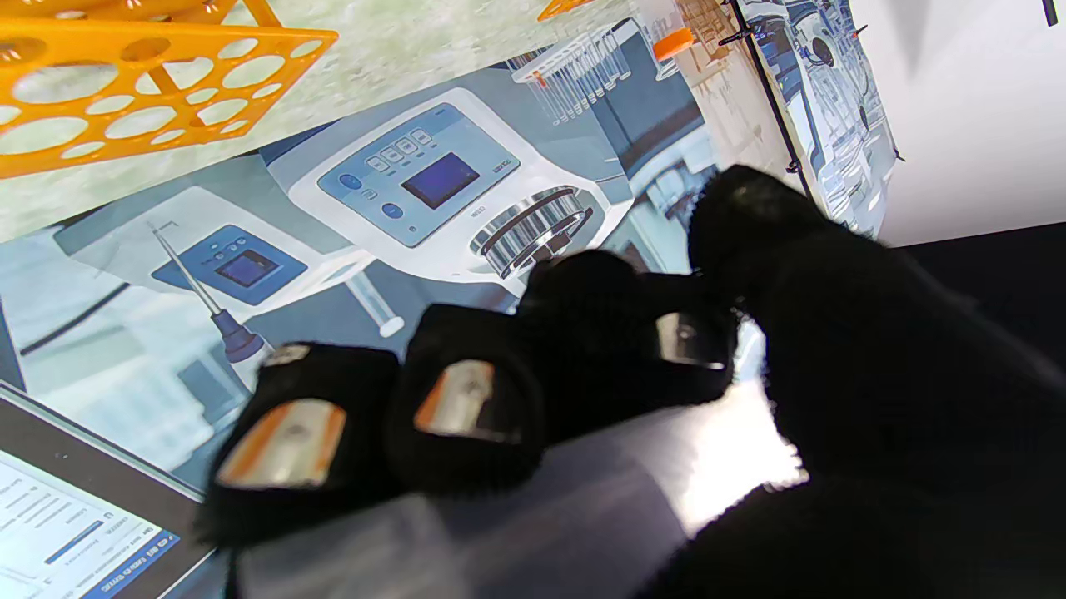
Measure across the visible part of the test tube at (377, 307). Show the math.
Real size ≈ 9.9 cm
Edges: (355, 275), (395, 332)
Size in the image = √((395 − 355)² + (332 − 275)²) = 70 px
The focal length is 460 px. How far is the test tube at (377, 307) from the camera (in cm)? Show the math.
Distance = focal length × real size ÷ size in the image = 460 × 9.9 ÷ 70 = 65.1 cm
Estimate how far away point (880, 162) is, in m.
2.215
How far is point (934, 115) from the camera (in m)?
3.059
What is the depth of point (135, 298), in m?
0.496
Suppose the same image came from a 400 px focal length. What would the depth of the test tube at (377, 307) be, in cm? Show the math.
Distance = focal length × real size ÷ size in the image = 400 × 9.9 ÷ 70 = 56.6 cm
